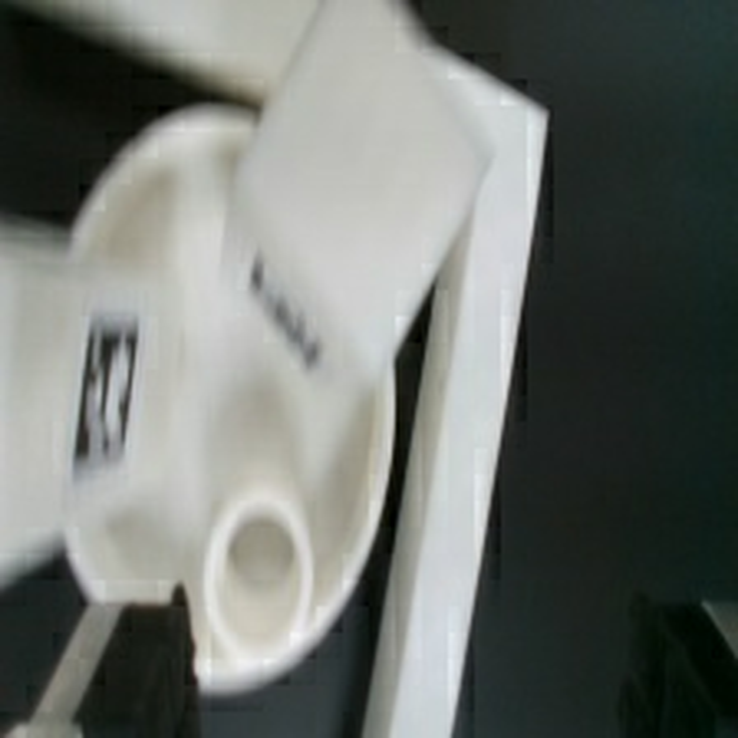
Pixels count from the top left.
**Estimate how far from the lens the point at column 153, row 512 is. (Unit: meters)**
It's about 0.170 m away.

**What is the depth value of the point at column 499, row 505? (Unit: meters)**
Around 0.203 m.

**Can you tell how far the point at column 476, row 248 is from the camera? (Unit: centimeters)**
Its depth is about 16.5 cm.

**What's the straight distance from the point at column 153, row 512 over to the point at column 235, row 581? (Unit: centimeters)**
approx 2.9 cm

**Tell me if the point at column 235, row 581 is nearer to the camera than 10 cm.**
No

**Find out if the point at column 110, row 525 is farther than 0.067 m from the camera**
Yes

